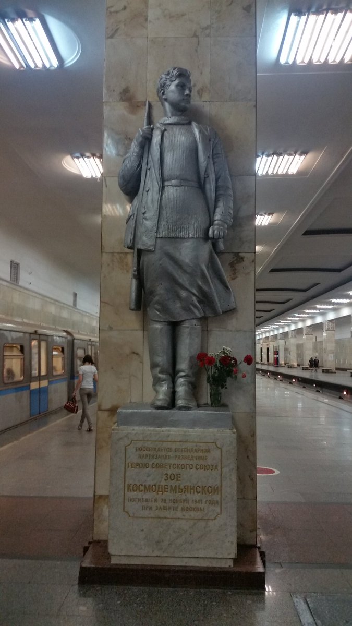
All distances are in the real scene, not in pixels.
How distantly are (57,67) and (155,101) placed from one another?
2.82 m

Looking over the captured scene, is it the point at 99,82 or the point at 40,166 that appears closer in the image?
the point at 99,82

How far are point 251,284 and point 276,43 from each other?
3.55m

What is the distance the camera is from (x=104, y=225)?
401cm

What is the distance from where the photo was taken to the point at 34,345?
1218 centimetres

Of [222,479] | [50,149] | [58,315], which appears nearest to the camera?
[222,479]

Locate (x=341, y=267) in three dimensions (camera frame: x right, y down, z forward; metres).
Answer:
(7.03, -1.92, 20.08)

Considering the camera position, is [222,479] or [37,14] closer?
[222,479]

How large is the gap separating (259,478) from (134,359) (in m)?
3.30

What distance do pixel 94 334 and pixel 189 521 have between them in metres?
19.2

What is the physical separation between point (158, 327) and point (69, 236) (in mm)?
11431

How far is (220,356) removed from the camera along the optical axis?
12.3 feet

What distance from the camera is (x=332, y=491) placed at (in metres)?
5.68

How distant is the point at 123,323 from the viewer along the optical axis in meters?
3.96

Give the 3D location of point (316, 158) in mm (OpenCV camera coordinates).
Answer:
(2653, -2903, 8891)

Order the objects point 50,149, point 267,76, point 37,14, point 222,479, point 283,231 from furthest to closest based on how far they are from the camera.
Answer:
point 283,231
point 50,149
point 267,76
point 37,14
point 222,479

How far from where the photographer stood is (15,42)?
5.66 meters

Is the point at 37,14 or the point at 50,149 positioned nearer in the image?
the point at 37,14

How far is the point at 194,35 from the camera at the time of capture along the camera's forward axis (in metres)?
4.07

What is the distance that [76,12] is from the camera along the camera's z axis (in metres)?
5.19

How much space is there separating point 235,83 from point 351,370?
33.3 meters

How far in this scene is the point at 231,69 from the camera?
13.3 feet

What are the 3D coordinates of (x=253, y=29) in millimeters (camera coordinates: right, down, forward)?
(664, -2423, 4035)
